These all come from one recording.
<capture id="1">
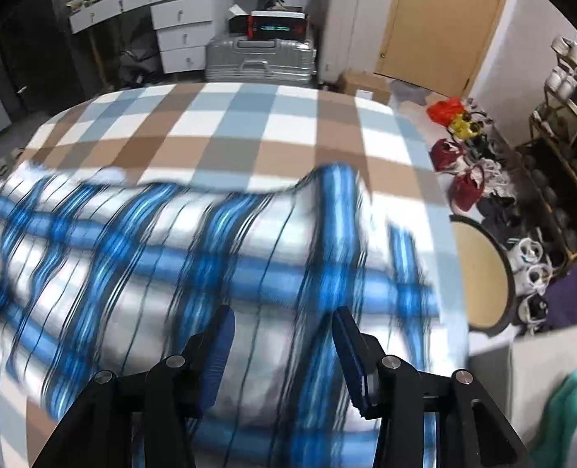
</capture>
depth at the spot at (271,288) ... 13.5 cm.
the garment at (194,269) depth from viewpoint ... 14.5 cm.
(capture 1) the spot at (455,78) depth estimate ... 129.3 cm.
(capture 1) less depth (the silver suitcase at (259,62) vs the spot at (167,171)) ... The spot at (167,171).
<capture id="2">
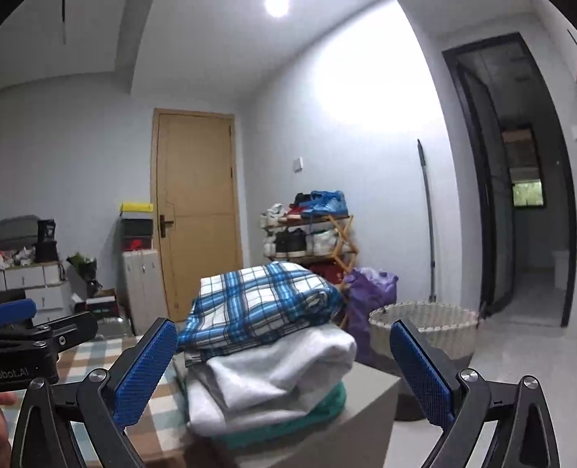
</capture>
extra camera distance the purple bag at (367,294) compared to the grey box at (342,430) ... 81.9 cm.
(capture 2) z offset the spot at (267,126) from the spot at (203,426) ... 200.8 cm.
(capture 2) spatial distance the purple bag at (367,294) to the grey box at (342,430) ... 86.6 cm.
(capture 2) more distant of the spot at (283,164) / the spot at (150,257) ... The spot at (283,164).
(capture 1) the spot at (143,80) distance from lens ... 116.9 cm.
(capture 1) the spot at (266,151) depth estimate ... 26.9 cm.
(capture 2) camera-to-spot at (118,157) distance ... 187.9 cm.
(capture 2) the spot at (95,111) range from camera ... 170.6 cm.
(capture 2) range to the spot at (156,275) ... 162.6 cm.
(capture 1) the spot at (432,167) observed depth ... 28.3 cm.
